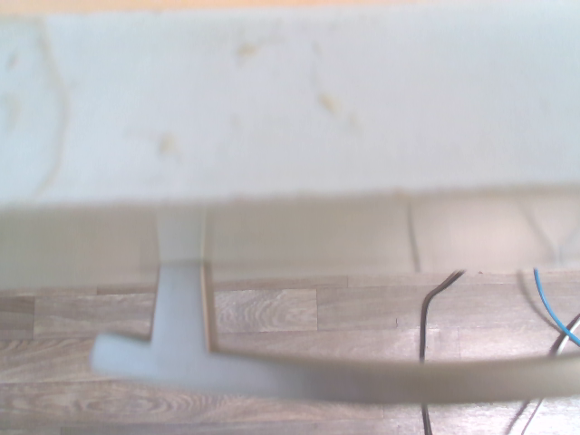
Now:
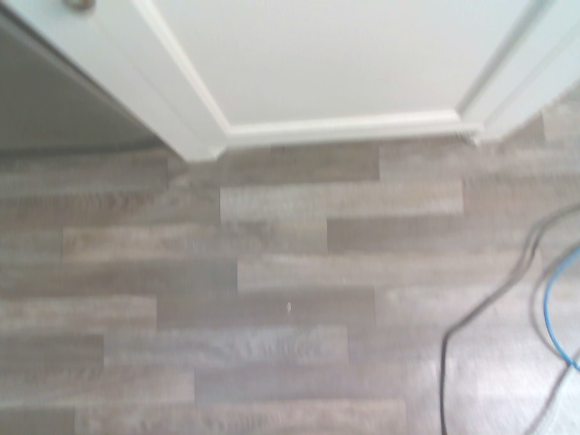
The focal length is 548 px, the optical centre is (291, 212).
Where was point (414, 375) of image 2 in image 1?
[390, 345]
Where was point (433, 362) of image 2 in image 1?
[411, 331]
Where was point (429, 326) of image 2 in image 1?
[406, 290]
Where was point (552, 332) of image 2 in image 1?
[542, 296]
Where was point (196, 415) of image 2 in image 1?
[140, 393]
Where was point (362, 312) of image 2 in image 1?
[333, 275]
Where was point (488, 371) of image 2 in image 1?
[473, 340]
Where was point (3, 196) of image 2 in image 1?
out of view
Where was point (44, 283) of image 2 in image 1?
out of view
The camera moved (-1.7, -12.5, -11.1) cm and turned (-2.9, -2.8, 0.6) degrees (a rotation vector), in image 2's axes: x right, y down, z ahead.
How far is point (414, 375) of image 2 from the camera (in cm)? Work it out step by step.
In image 1: (390, 345)
Lens distortion: small
Corrected for the turn = (390, 345) rotated by (2.9, 2.8, -0.6) degrees = (418, 316)
Disparity in y = 316 - 375 = -59 px
Pixels from centre = 316 - 212 = 104 px
Depth = (focal length * move down - pixels from centre * move ahead) / disparity = (548 * (-12.5) - 104 * (-11.1)) / (-59) = (-6850 - (-1154.4)) / (-59) = -5695.6 / (-59) = 96.5 cm
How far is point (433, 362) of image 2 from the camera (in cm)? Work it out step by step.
In image 1: (411, 331)
Lens distortion: small
Corrected for the turn = (411, 331) rotated by (2.9, 2.8, -0.6) degrees = (439, 302)
Disparity in y = 302 - 362 = -60 px
Pixels from centre = 302 - 212 = 90 px
Depth = (focal length * move down - pixels from centre * move ahead) / disparity = (548 * (-12.5) - 90 * (-11.1)) / (-60) = (-6850 - (-999)) / (-60) = -5851 / (-60) = 97.5 cm
